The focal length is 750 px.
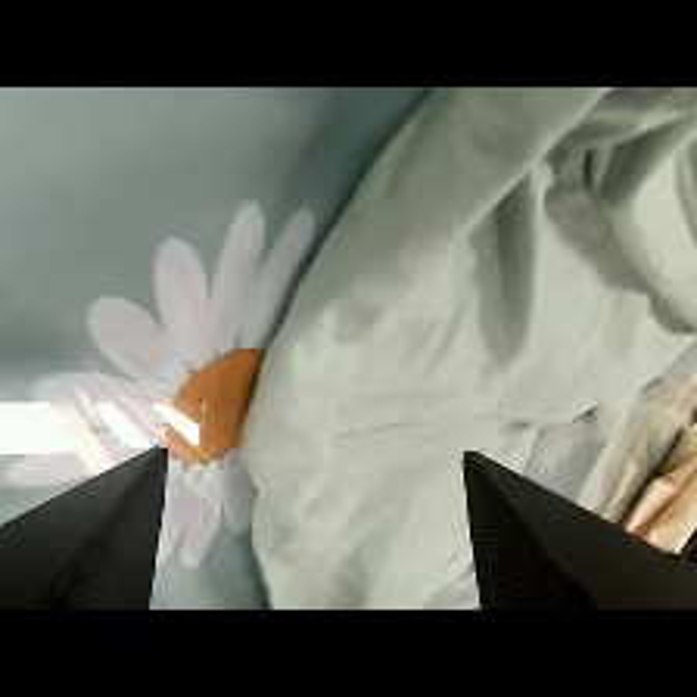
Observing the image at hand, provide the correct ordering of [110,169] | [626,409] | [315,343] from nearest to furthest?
[110,169] → [315,343] → [626,409]

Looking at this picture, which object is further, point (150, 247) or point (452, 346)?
point (452, 346)

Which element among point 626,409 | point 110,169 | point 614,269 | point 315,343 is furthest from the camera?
point 626,409

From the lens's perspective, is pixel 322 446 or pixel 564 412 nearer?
pixel 322 446

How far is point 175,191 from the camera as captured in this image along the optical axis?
0.165 m

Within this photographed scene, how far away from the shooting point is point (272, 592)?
28.0 cm

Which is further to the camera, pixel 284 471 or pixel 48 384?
pixel 284 471

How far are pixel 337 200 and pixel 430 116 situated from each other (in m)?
0.040

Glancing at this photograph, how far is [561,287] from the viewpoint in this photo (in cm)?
34.2

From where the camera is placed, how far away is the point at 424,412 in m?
0.298

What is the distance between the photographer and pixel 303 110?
18.1 cm

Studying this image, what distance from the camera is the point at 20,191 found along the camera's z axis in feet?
0.457

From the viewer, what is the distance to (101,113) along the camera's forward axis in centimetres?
14.4

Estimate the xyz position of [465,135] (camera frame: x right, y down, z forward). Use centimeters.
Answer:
(4.3, -6.8, 22.7)

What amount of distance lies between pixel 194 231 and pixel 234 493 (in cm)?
9.5

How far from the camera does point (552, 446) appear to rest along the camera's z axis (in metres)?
0.451

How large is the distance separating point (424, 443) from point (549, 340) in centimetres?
9.1

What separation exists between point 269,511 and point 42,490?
90mm

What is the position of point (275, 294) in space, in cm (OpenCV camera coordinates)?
(-1.3, -1.8, 20.4)

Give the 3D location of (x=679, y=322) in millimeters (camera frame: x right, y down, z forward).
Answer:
(237, -26, 500)

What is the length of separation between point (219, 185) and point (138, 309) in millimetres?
34

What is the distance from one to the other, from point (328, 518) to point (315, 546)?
0.013 metres

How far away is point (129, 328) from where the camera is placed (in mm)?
173
